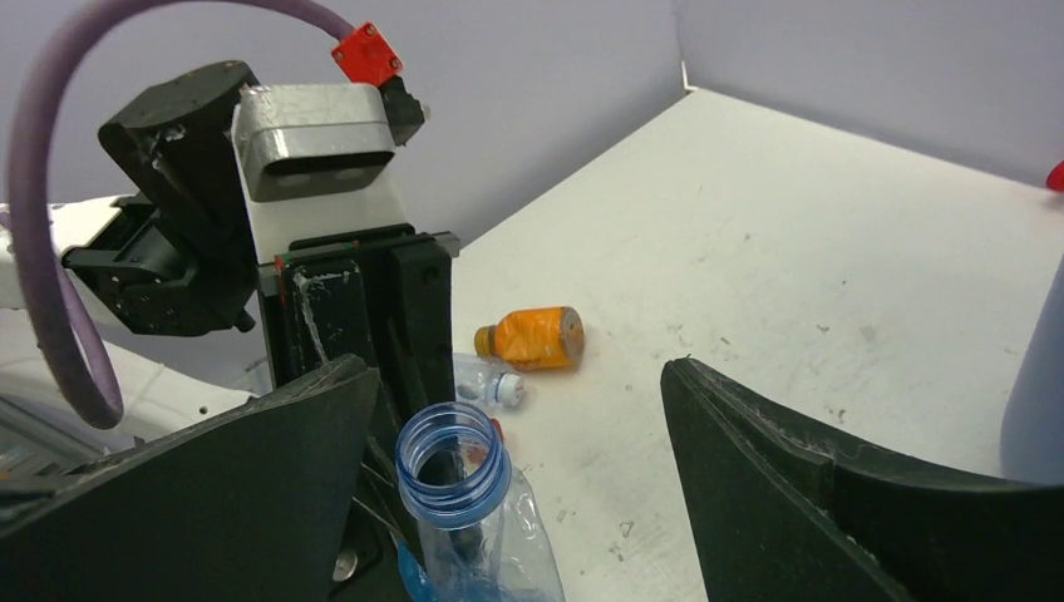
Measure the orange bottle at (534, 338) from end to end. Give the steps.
True size: about 12.2 cm
Endpoints: (474, 341), (583, 337)
Size in the image = sqrt((583 - 474)^2 + (341 - 337)^2) = 109 px
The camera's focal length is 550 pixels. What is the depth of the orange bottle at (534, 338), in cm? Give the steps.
Depth = focal length * true size / size in the image = 550 * 12.2 / 109 = 61.6 cm
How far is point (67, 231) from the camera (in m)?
0.302
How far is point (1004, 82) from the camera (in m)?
0.535
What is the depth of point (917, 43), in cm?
58.1
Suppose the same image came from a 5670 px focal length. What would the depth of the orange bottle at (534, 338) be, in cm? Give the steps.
Depth = focal length * true size / size in the image = 5670 * 12.2 / 109 = 634.6 cm
